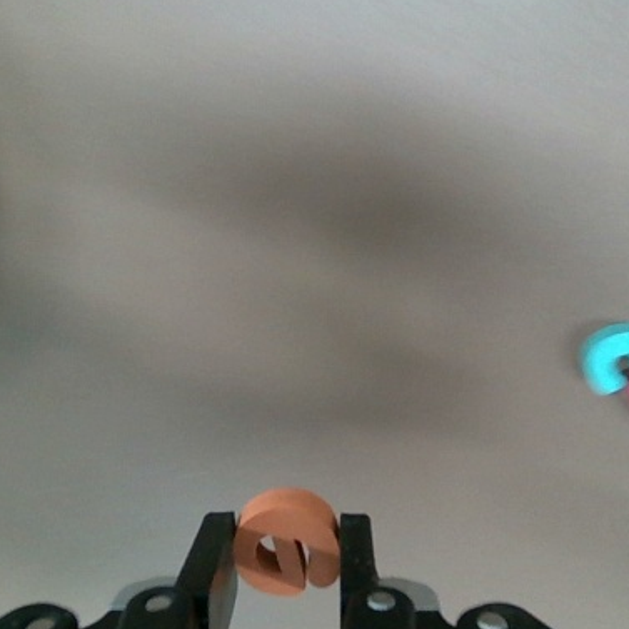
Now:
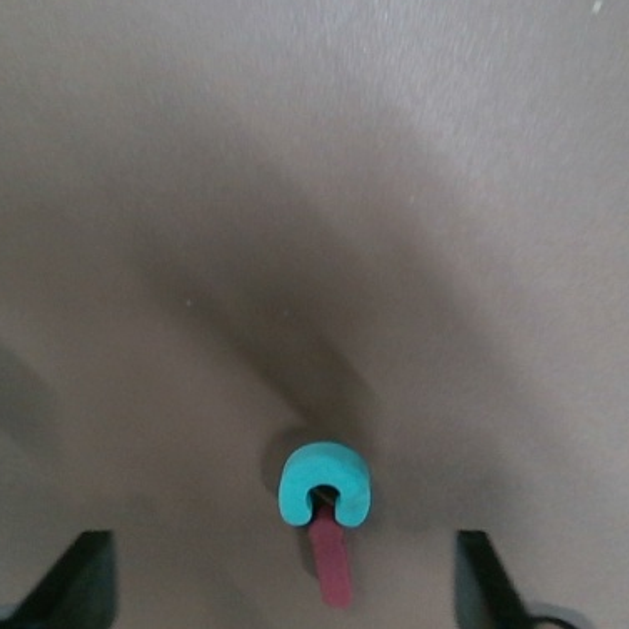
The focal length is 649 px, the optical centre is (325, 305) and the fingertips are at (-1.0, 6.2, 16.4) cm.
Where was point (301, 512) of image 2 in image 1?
[613, 381]
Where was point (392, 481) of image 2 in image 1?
out of view
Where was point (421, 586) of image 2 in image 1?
out of view
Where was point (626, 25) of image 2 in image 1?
out of view
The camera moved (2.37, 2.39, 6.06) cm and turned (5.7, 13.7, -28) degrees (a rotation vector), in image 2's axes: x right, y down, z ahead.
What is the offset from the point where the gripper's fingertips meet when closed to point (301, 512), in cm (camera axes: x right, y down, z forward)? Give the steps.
Match in image 1: (613, 381)
Lens distortion: small
With the camera's turn undone = (613, 381) rotated by (-5.7, -13.7, 28) degrees = (372, 524)
Shift in x = 372 - 301 = 71 px
Pixels from centre = 372 - 325 = 47 px
Depth = (focal length · move right - pixels from centre · move ahead) / shift = (649 · 2.37 - 47 · 6.06) / 71 = (1538.13 - 284.82) / 71 = 1253.31 / 71 = 17.7 cm
Right of the camera = (x - centre x) · depth / focal length = (301 - 325) · 17.7 / 649 = -0.7 cm
Down from the camera = (y - centre y) · depth / focal length = (512 - 305) · 17.7 / 649 = 5.6 cm
Offset = (right, down, depth) - fingertips = (-0.7, 5.6, 17.7) - (-1.0, 6.2, 16.4) = (0.3, -0.6, 1.3) cm
Between the fingers? maybe
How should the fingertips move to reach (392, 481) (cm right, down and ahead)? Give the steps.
Match in image 1: out of view, so can't triangulate
Depth ≈ 17.5 cm
Right of the camera = (x - centre x) · depth / focal length = (392 - 325) · 17.5 / 649 = 1.8 cm
Down from the camera = (y - centre y) · depth / focal length = (481 - 305) · 17.5 / 649 = 4.7 cm
Offset = (right, down, depth) - fingertips = (1.8, 4.7, 17.5) - (-1.0, 6.2, 16.4) = (2.8, -1.5, 1.1) cm
Between the fingers? maybe
